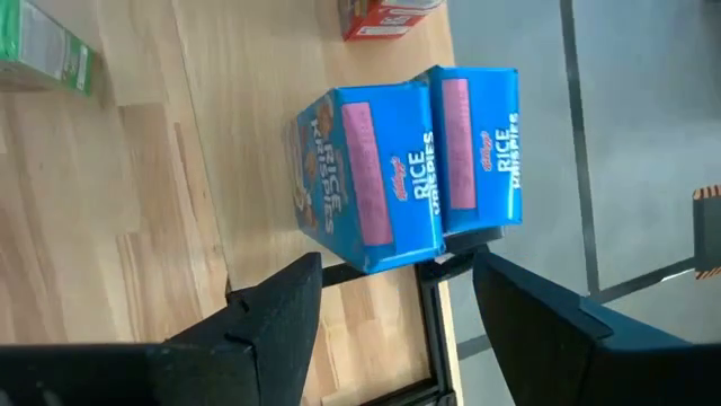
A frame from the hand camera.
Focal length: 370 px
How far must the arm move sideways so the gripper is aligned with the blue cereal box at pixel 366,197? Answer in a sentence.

The TCP must translate sideways to align with the blue cereal box at pixel 366,197, by 1.1 cm left.

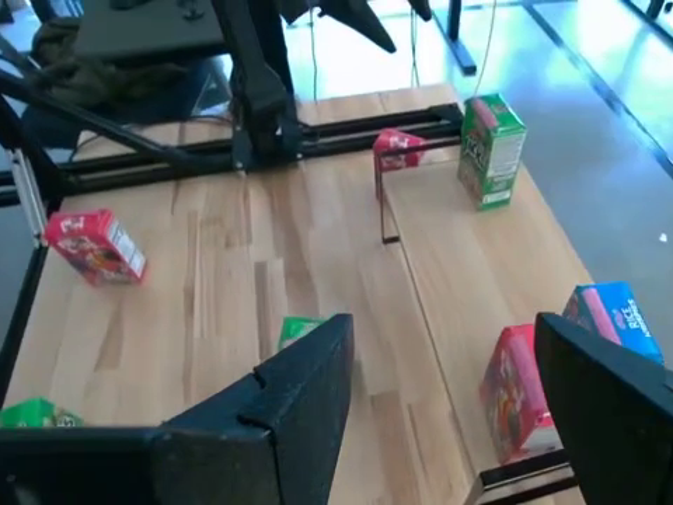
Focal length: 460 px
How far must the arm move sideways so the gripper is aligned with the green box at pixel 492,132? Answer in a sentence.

The TCP must translate sideways to align with the green box at pixel 492,132, by 8.2 cm right.

